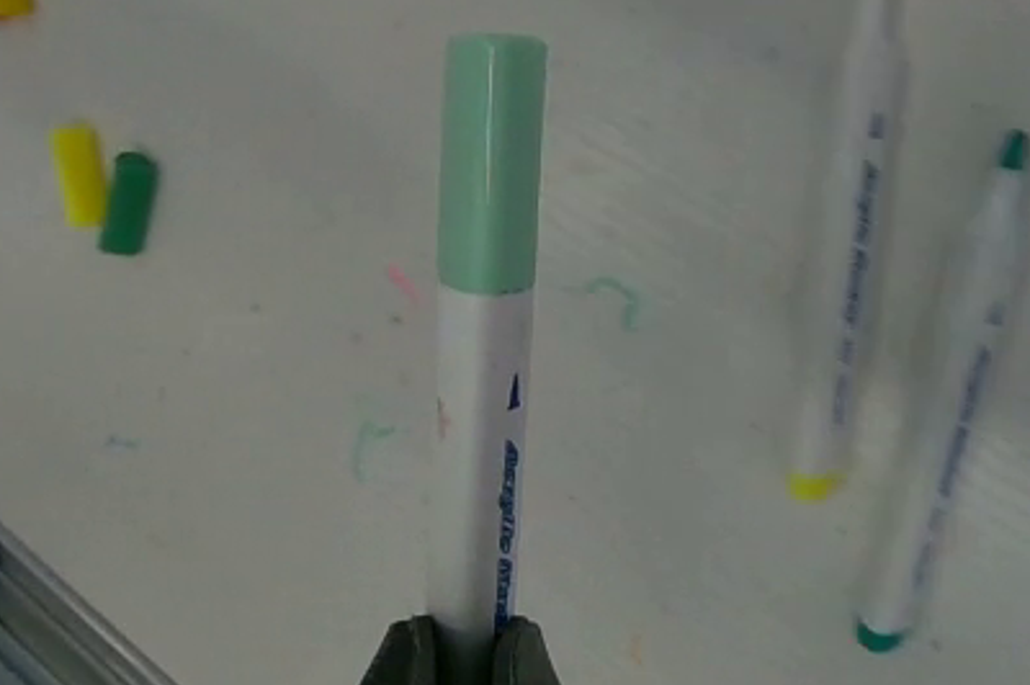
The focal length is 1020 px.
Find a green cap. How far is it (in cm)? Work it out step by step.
Pixel: (493, 70)
Endpoints: (486, 295), (496, 37)
Size in the image = sqrt((496 - 486)**2 + (295 - 37)**2) = 258 px
Physical size ~ 3.0 cm
Depth = focal length * physical size / size in the image = 1020 * 3.0 / 258 = 11.9 cm
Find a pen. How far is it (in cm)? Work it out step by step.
Pixel: (984, 271)
Endpoints: (875, 651), (1026, 137)
Size in the image = sqrt((1026 - 875)**2 + (651 - 137)**2) = 536 px
Physical size ~ 11.1 cm
Depth = focal length * physical size / size in the image = 1020 * 11.1 / 536 = 21.1 cm
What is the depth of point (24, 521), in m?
0.41
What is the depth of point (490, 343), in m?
0.13
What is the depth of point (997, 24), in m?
0.18
